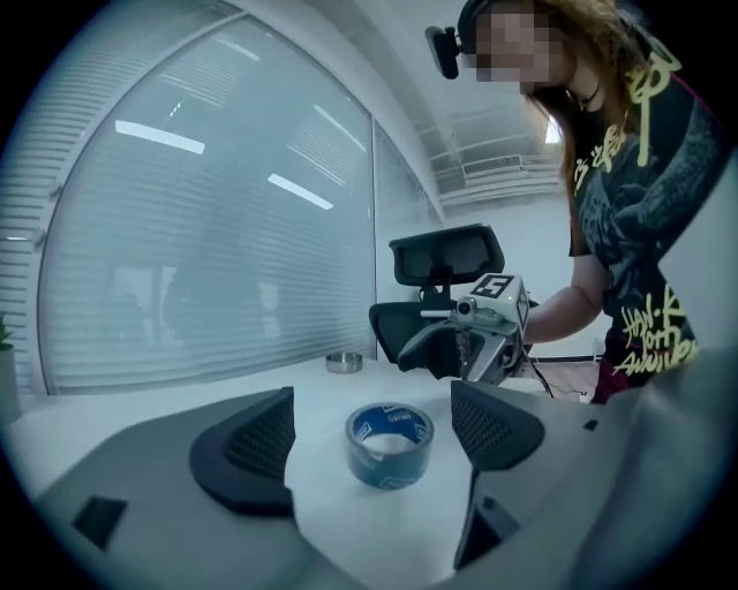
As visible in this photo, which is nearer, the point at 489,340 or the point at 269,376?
the point at 489,340

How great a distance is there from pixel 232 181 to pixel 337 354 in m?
0.557

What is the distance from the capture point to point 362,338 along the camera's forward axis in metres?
0.763

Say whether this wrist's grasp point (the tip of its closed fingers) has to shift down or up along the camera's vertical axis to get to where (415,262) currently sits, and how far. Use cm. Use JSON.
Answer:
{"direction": "up", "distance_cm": 15.2}

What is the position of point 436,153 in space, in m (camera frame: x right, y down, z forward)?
(0.991, -2.155, 2.109)

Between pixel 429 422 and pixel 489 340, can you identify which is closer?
pixel 429 422

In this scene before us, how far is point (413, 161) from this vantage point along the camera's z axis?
154.0 centimetres

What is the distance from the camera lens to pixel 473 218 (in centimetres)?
244.6

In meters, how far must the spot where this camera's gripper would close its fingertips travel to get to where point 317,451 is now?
0.150

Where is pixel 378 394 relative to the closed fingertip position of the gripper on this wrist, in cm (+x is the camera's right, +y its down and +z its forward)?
(0.7, 13.4, 19.2)

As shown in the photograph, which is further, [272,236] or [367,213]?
[367,213]

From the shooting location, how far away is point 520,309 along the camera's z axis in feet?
0.622

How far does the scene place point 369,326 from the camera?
2.651ft

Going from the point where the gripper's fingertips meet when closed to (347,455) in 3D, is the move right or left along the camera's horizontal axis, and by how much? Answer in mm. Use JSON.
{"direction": "left", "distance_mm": 34}

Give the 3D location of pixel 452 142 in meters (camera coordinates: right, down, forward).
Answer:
(1.131, -2.134, 1.810)

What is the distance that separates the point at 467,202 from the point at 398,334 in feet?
9.219

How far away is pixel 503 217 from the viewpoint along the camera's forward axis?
2203 millimetres

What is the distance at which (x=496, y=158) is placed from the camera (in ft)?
5.610

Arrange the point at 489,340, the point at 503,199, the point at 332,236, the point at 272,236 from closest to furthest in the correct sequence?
the point at 489,340 → the point at 272,236 → the point at 332,236 → the point at 503,199

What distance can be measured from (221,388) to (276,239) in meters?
0.402

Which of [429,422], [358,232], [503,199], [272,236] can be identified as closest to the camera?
[429,422]

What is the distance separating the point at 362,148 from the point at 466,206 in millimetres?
2453

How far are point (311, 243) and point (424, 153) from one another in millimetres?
2536

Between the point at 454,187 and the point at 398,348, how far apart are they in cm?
301.0

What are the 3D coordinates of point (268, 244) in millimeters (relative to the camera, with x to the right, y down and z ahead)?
(-285, -142, 432)

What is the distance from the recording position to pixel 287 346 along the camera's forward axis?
1.568ft

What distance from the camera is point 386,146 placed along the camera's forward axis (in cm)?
107.8
